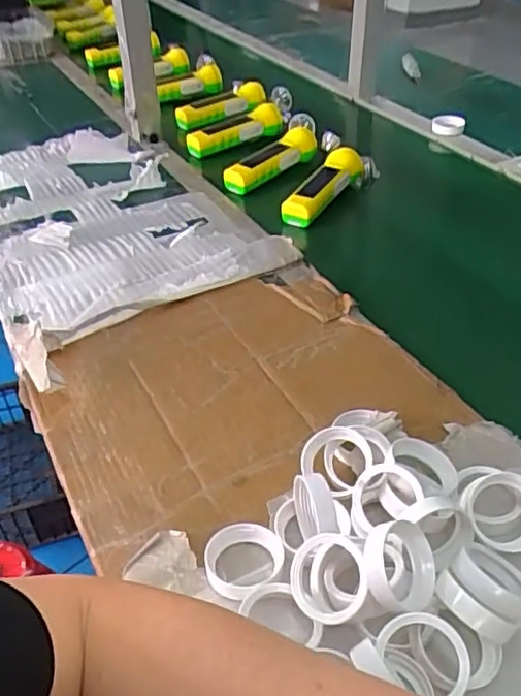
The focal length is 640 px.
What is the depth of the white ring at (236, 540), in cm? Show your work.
Edges: (204, 552), (285, 552)
Actual size ≈ 5.6 cm
Apparent size = 285 - 204 = 81 px
Distance = focal length * actual size / apparent size = 640 * 5.6 / 81 = 44.2 cm
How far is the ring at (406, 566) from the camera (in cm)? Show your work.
Edges: (398, 519), (398, 614)
Actual size ≈ 5.8 cm
Apparent size = 614 - 519 = 95 px
Distance = focal length * actual size / apparent size = 640 * 5.8 / 95 = 39.1 cm
